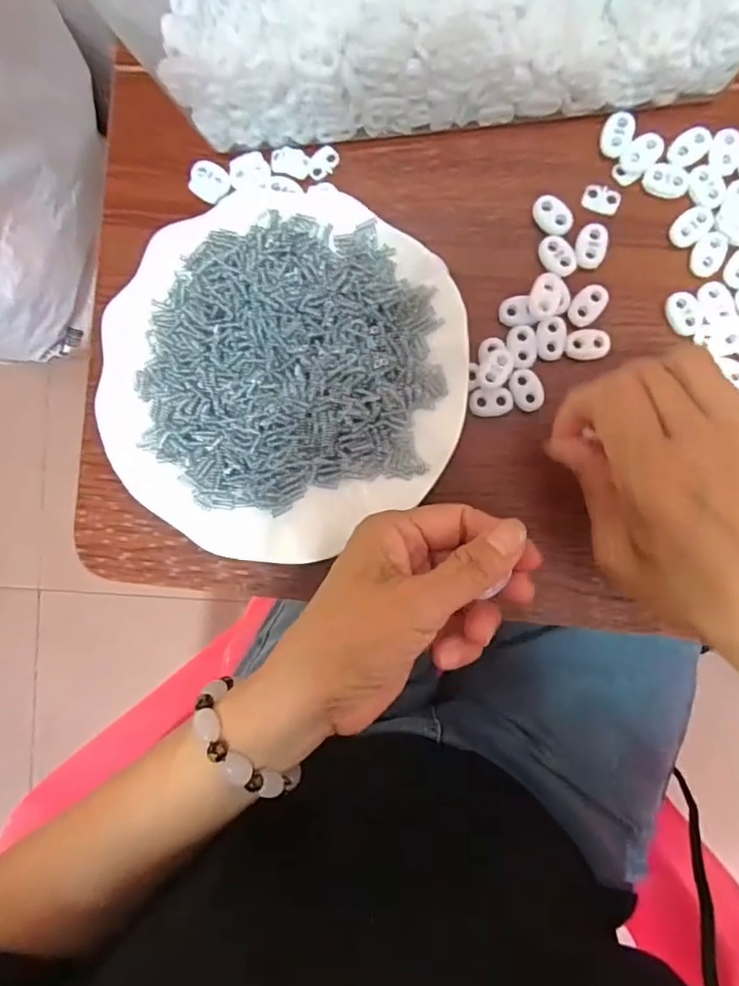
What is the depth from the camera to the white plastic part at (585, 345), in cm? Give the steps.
Opposite edges: (565, 345), (611, 345)
Actual size across the line of sight: about 2.4 cm
Size in the image = 611 - 565 = 46 px
Focal length: about 560 px
Depth = focal length * actual size / size in the image = 560 * 2.4 / 46 = 29.2 cm
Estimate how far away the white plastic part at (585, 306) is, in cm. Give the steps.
Opposite edges: (602, 286), (572, 325)
Actual size across the line of sight: about 2.6 cm
Size in the image = sqrt((602 - 572)^2 + (325 - 286)^2) = 49 px
Depth = focal length * actual size / size in the image = 560 * 2.6 / 49 = 29.7 cm
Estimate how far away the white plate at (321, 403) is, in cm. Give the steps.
Opposite edges: (280, 191), (280, 565)
Actual size across the line of sight: about 19.3 cm
Size in the image = 565 - 191 = 374 px
Depth = focal length * actual size / size in the image = 560 * 19.3 / 374 = 28.9 cm
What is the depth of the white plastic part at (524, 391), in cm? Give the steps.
Opposite edges: (526, 368), (526, 413)
Actual size across the line of sight: about 2.3 cm
Size in the image = 413 - 368 = 45 px
Depth = focal length * actual size / size in the image = 560 * 2.3 / 45 = 28.6 cm
